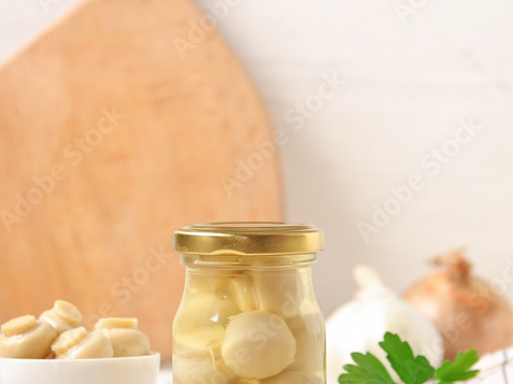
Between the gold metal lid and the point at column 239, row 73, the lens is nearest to the gold metal lid.
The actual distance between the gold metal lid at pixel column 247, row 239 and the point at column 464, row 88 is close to 0.452m.
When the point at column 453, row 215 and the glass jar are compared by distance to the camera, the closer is the glass jar.
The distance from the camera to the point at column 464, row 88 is 1.007m.
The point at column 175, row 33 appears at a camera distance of 0.980m.
